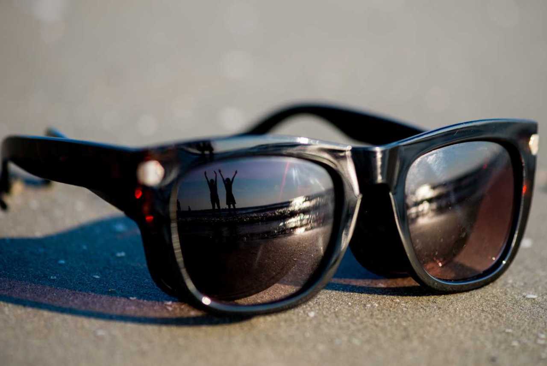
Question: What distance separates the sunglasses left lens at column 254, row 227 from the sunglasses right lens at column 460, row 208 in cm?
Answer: roughly 6.8 cm

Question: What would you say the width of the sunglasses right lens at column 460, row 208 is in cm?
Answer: roughly 4.4 cm

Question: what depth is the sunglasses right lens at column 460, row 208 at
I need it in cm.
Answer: roughly 25.5 cm

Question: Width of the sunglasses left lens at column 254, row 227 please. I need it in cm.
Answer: roughly 4.7 cm

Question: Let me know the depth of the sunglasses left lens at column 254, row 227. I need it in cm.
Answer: roughly 23.3 cm

